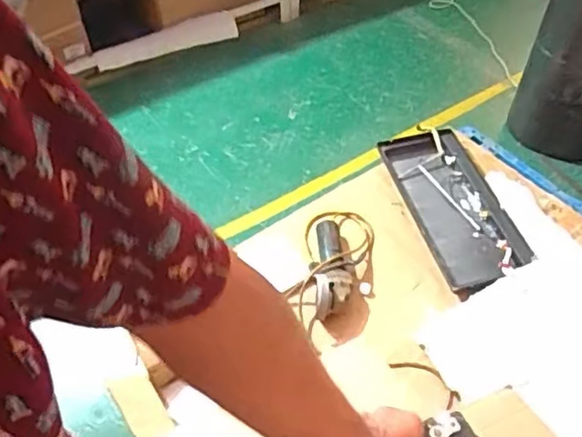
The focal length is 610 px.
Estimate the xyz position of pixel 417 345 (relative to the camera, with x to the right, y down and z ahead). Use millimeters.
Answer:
(305, 303, 1461)

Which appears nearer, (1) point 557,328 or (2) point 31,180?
(2) point 31,180

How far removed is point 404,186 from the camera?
1.77 meters

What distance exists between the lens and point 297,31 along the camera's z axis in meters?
2.55

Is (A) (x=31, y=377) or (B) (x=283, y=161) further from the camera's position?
(B) (x=283, y=161)

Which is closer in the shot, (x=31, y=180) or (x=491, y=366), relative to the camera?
(x=31, y=180)

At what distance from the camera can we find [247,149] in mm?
2120

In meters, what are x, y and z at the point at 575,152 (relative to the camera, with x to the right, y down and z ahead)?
(0.992, -0.230, 2.072)

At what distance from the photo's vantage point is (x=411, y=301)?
5.064 ft

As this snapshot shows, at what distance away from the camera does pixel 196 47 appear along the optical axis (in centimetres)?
232.9

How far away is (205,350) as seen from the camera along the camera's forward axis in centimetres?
38.0

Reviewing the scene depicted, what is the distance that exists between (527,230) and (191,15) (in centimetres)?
156.9

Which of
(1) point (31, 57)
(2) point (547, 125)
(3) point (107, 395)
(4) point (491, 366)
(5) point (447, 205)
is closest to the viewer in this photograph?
(1) point (31, 57)

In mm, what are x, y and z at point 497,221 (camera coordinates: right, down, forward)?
(577, 9, 1682)

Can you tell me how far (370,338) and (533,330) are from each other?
0.39 m

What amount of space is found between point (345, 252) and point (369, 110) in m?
0.87

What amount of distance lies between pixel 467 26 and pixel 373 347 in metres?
1.74

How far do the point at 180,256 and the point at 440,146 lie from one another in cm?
166.4

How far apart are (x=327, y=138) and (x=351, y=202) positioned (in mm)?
458

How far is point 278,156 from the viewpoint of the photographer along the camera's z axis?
211.1 centimetres

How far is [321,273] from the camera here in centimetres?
148.6

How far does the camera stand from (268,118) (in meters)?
2.24

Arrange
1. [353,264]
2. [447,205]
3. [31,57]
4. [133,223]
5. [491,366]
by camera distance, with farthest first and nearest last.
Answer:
[447,205] → [353,264] → [491,366] → [133,223] → [31,57]
